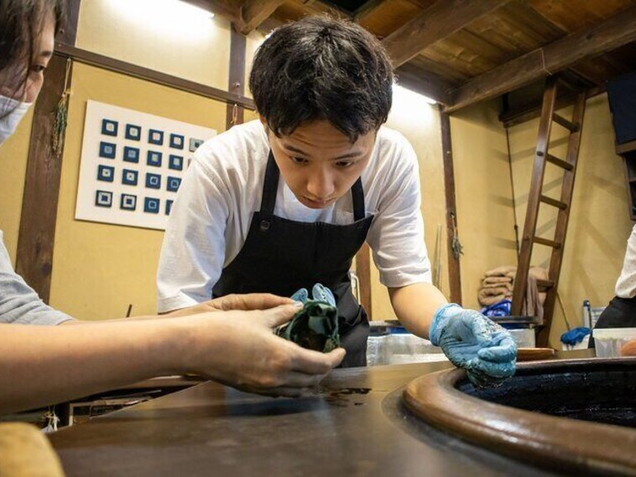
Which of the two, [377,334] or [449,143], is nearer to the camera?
[377,334]

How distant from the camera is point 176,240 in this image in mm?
1530

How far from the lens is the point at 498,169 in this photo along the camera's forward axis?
6.11 m

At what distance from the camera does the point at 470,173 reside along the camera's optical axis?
19.0 ft

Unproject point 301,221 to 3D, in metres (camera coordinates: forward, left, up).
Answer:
(1.68, 0.06, 0.06)

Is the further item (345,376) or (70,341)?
(345,376)

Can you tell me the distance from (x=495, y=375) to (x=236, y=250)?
0.97m

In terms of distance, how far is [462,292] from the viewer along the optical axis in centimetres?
537

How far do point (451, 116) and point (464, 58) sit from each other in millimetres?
809

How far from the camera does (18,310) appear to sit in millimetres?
1301

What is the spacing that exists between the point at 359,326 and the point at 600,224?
178 inches

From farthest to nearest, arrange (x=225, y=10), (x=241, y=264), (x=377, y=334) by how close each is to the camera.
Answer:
(x=225, y=10)
(x=377, y=334)
(x=241, y=264)

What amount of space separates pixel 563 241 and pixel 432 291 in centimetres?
432

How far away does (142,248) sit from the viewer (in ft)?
12.0

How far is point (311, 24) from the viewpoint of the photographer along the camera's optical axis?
1338 mm

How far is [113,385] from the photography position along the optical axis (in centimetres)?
74

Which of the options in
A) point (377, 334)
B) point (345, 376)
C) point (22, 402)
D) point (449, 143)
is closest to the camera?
point (22, 402)

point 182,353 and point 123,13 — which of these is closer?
point 182,353

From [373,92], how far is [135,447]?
998 millimetres

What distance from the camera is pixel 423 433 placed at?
0.63 metres

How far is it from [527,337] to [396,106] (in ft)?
9.29

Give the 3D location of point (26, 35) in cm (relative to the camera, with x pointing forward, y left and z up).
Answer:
(92, 54, 38)

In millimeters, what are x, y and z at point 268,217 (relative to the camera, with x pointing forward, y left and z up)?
(1619, 164, 70)
